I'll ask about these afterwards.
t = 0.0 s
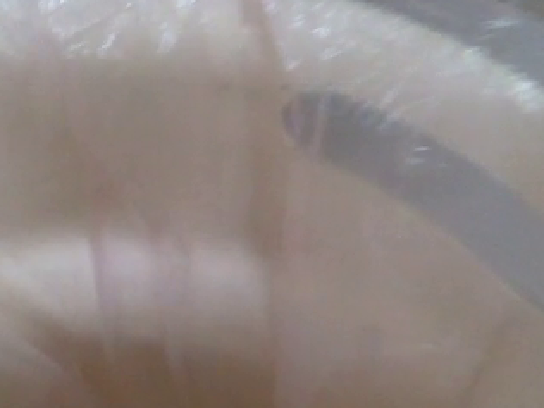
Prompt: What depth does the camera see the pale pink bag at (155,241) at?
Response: The pale pink bag at (155,241) appears at a camera distance of 9.3 inches.

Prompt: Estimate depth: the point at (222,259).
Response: In camera coordinates, the point at (222,259) has a depth of 9.3 inches.

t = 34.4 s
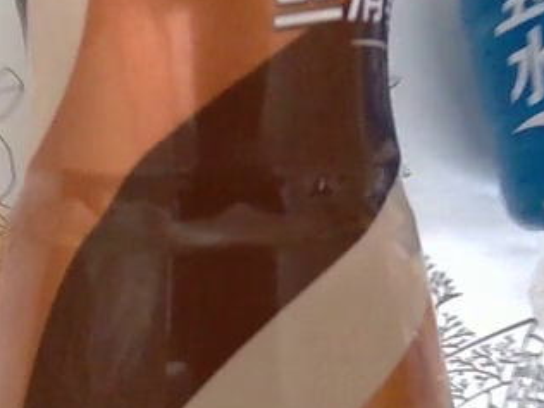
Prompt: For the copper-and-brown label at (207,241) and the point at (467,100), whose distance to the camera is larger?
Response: In terms of distance to the camera, between the copper-and-brown label at (207,241) and the point at (467,100) the larger belongs to the point at (467,100).

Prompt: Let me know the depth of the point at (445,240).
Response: Relative to the camera, the point at (445,240) sits at a depth of 5.5 inches.

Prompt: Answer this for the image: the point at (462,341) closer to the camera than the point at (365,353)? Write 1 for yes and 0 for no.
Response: 0

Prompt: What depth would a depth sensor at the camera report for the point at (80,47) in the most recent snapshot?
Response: Seen from the camera, the point at (80,47) in the most recent snapshot lies at a depth of 2.5 inches.

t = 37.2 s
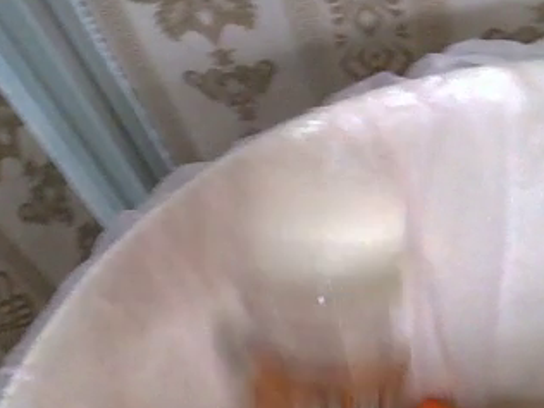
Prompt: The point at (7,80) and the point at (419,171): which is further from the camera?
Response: As for the point at (7,80) and the point at (419,171), the farther away is the point at (7,80).

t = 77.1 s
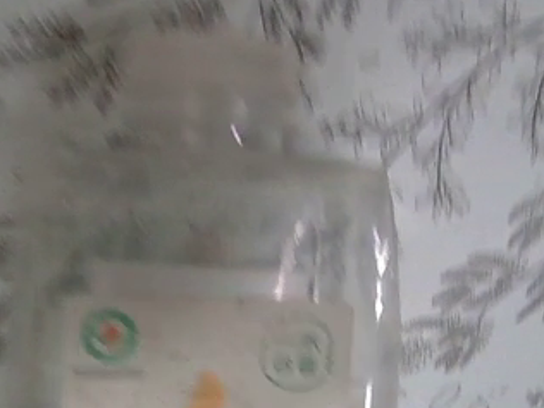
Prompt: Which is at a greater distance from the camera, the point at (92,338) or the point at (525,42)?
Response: Checking the point at (92,338) against the point at (525,42), the farther from the camera turns out to be the point at (525,42).

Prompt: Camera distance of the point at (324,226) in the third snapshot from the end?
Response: The z-distance from the camera to the point at (324,226) in the third snapshot from the end is 2.5 inches.

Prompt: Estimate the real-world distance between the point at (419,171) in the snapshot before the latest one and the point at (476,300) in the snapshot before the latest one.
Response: From the point at (419,171) in the snapshot before the latest one to the point at (476,300) in the snapshot before the latest one it is 2.9 inches.

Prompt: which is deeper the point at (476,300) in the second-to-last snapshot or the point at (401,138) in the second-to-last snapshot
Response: When the point at (476,300) in the second-to-last snapshot and the point at (401,138) in the second-to-last snapshot are compared by camera distance, the farther is the point at (476,300) in the second-to-last snapshot.

